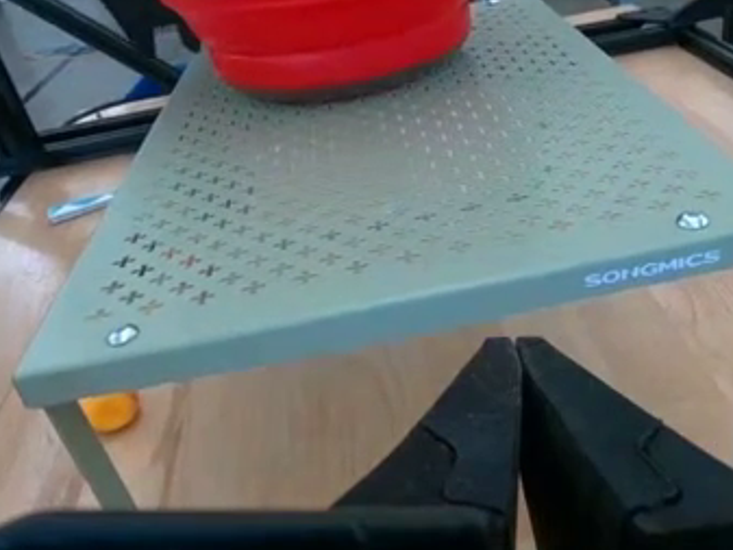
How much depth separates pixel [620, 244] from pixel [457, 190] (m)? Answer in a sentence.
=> Measured from the camera, pixel [457, 190] sits behind pixel [620, 244] by 0.046 m.
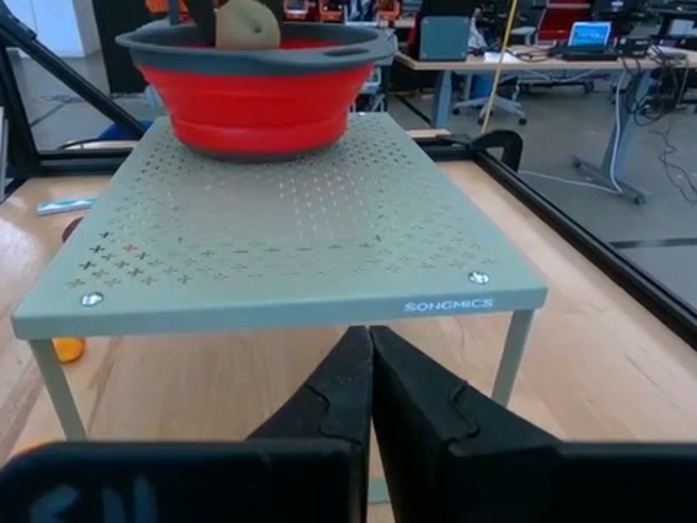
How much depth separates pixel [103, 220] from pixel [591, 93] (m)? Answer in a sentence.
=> Measured from the camera, pixel [591, 93] sits behind pixel [103, 220] by 4.969 m.
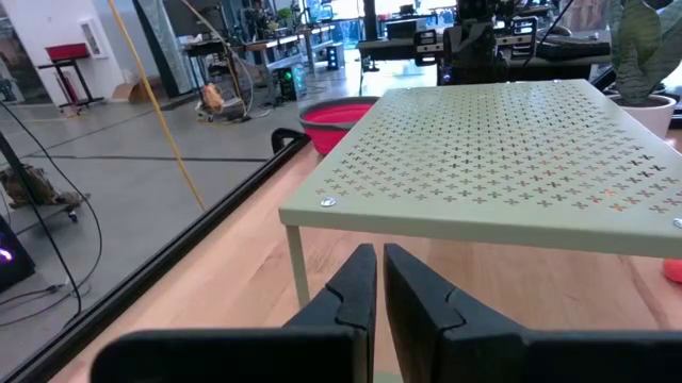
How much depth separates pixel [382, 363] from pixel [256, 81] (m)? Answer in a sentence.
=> Measured from the camera, pixel [256, 81] sits behind pixel [382, 363] by 4.688 m.
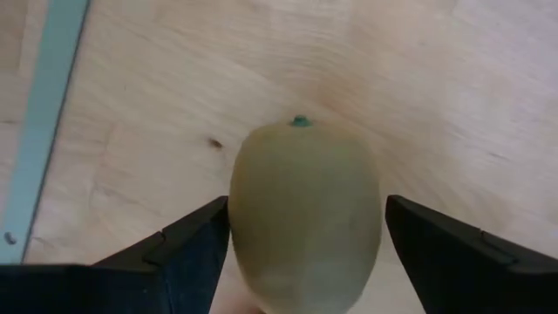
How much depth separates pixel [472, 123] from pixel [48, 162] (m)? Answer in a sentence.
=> Measured from the camera, pixel [48, 162] sits behind pixel [472, 123] by 0.029 m.
